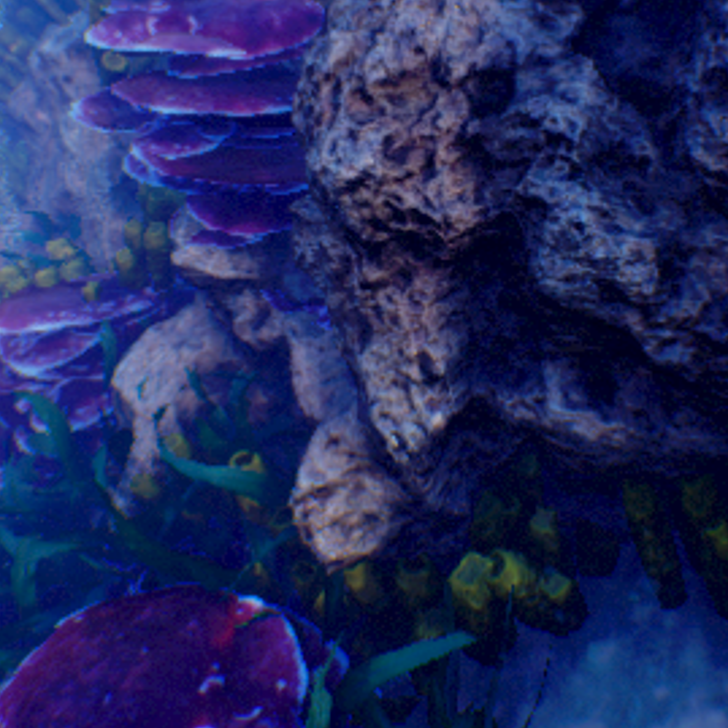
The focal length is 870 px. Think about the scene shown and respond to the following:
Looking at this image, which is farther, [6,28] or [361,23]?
[6,28]

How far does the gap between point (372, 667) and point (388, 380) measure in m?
0.87

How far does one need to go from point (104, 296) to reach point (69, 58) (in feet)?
6.16

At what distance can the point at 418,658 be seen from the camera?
110 inches

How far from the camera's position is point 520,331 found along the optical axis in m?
2.82

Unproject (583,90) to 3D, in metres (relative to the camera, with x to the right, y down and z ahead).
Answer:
(0.63, -0.79, 2.34)

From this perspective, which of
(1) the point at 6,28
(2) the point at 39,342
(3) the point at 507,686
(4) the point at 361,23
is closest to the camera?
(4) the point at 361,23

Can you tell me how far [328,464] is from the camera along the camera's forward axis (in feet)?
10.5

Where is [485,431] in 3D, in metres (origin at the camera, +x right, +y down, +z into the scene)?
(0.44, 0.21, 3.09)

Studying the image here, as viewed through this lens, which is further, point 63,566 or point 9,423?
point 9,423

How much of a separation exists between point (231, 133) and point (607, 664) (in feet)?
8.29

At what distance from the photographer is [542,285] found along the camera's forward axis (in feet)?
7.80

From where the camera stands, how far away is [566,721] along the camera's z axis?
10.1 feet

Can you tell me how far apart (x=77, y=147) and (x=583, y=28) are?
4249mm

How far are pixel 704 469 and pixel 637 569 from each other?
0.77 metres

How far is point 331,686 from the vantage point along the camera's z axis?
10.5ft

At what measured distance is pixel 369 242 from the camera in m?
2.64

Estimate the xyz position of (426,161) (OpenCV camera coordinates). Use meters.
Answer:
(0.19, -0.61, 2.51)

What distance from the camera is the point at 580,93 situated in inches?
91.9

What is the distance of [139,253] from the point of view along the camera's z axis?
5.00 metres

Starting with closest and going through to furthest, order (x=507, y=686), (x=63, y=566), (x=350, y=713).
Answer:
(x=350, y=713), (x=507, y=686), (x=63, y=566)

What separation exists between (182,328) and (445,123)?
238 centimetres

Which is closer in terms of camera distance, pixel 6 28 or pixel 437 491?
pixel 437 491
